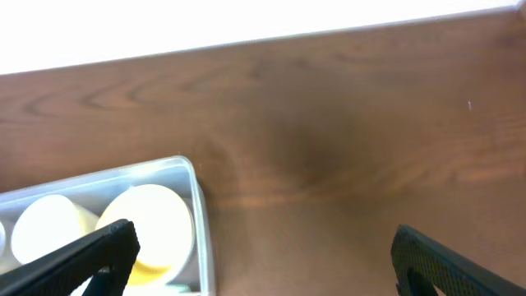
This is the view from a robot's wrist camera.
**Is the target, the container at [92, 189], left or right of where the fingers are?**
left

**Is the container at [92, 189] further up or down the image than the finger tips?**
up

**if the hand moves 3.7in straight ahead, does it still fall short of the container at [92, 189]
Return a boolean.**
true

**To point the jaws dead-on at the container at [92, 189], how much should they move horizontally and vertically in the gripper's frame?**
8.5in to the left and 4.7in down

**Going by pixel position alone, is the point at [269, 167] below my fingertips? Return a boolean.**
false

